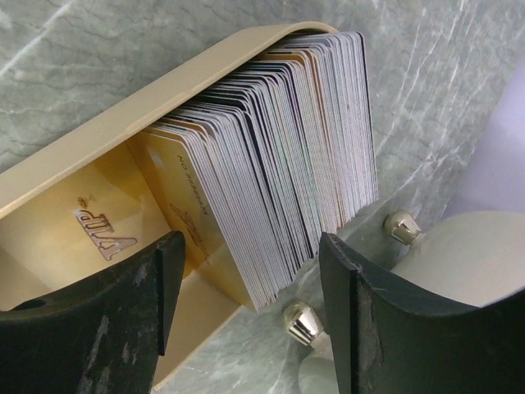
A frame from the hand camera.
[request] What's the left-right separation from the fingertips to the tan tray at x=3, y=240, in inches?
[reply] 3.8 inches left
